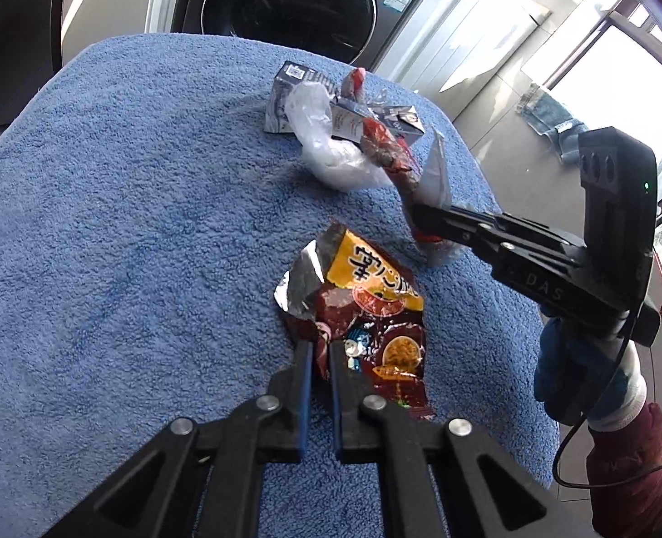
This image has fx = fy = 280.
### is the blue towel at pixel (121, 242) closer than 2.5 inches to the camera
Write 1 for yes and 0 for no.
0

### What distance separates the spot at (369, 132) from the camera? Tell me briefly.
It's roughly 6.8 inches from the lens.

### Distance of the spot at (249, 177) from the lens? Tell me briefly.
6.8 inches, roughly.

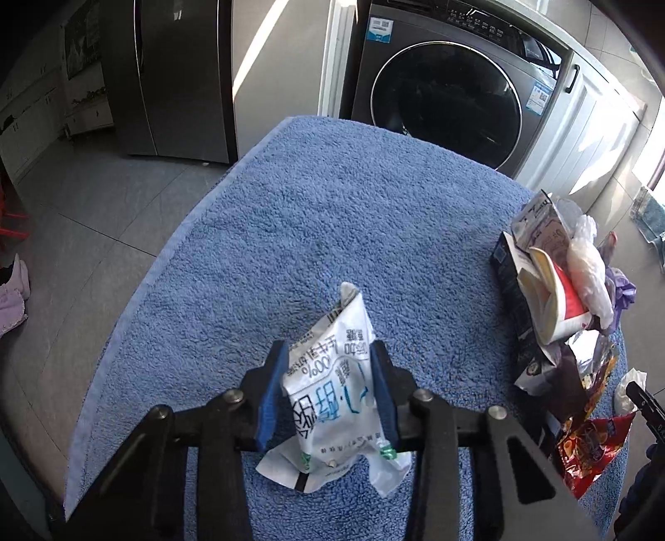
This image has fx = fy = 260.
### is the blue towel at pixel (324, 217) closer than 6 inches to the camera
Write 1 for yes and 0 for no.
0

### What distance separates the crumpled white milk pouch at pixel (332, 399) from the camera? Tell me briefly.
It's roughly 3.5 inches from the lens.

### Distance of the spot at (346, 450) from the lens? Tell me briefly.
3.6 inches, roughly.

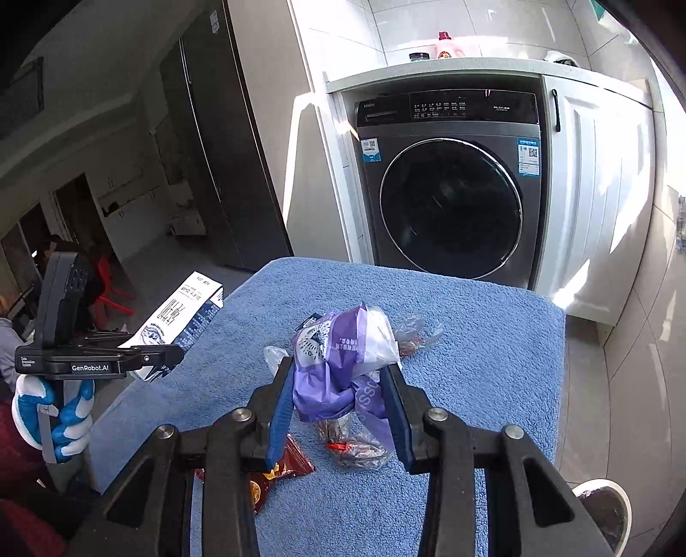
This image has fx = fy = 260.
### is the spot at (516, 141) closer than 40 inches to the camera
Write 1 for yes and 0 for no.
1

### What distance separates the spot at (204, 260) from the camera? Tell me briefly.
It's roughly 86.9 inches from the lens.

### Distance of the carton at pixel (180, 312) from the lens? Tell me briefly.
9.1 inches, roughly.

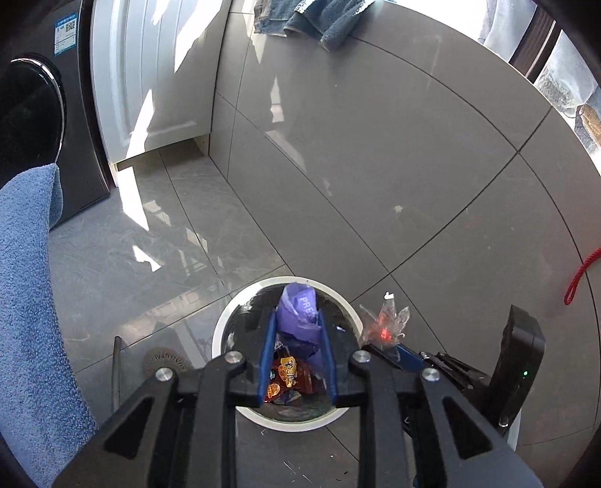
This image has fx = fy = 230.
### is the spot at (396, 242) closer than 30 inches to the camera
Write 1 for yes and 0 for no.
1

### What distance separates the purple wrapper at pixel (298, 314) from the camera? Tell me briefly.
It's roughly 4.3 inches from the lens.

### Distance of the spot at (393, 131) from the lens? Tell me briefly.
10.8 inches, roughly.

